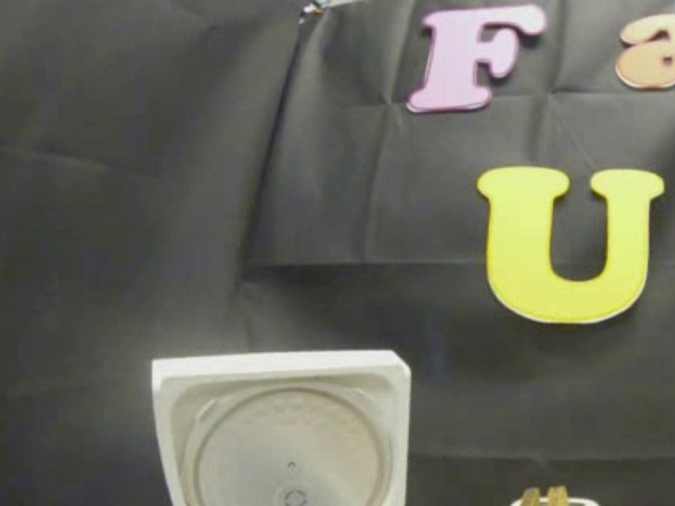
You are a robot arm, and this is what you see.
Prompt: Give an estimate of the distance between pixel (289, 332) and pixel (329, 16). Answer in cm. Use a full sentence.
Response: The vector from pixel (289, 332) to pixel (329, 16) has a length of 93.1 cm.

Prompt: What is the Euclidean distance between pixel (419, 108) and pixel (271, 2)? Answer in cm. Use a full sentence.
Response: A straight line from pixel (419, 108) to pixel (271, 2) would be 56.7 cm long.

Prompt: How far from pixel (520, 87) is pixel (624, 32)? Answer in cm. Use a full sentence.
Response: distance from pixel (624, 32) to pixel (520, 87) is roughly 28.8 cm

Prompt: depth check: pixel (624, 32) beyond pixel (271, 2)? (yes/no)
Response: no

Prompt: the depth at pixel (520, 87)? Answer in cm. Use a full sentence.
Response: The depth at pixel (520, 87) is 101.0 cm.

